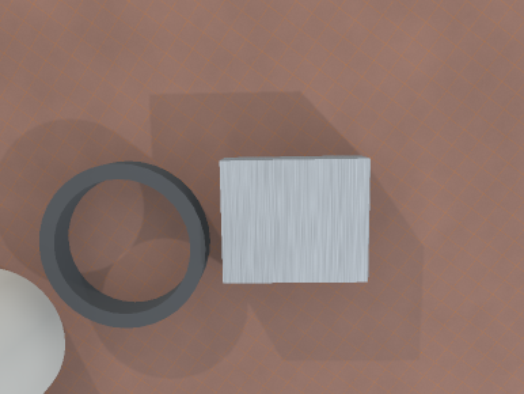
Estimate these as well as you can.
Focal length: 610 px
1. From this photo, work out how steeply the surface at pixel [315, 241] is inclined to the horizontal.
approx. 0°
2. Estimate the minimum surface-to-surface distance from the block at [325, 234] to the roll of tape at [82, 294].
approx. 0.010 meters
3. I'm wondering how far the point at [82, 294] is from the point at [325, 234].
approx. 0.143 meters
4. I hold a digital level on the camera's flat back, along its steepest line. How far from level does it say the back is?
approx. 7°
